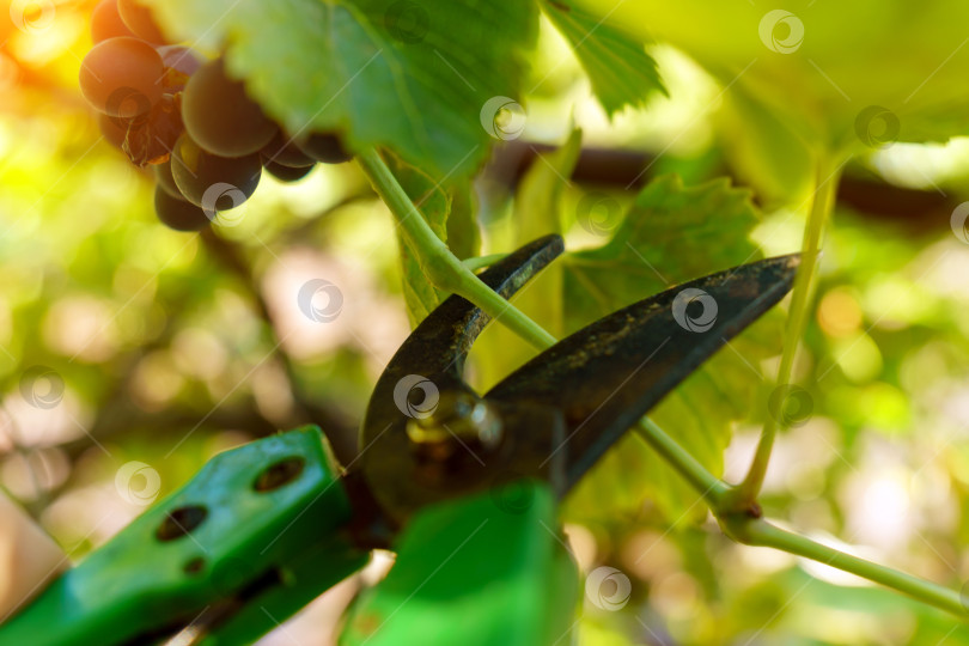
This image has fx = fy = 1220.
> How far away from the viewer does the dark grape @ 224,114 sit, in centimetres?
19 cm
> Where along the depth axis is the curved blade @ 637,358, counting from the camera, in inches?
8 in
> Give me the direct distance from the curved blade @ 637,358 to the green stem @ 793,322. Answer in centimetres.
4 cm
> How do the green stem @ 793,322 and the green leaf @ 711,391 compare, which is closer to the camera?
the green stem
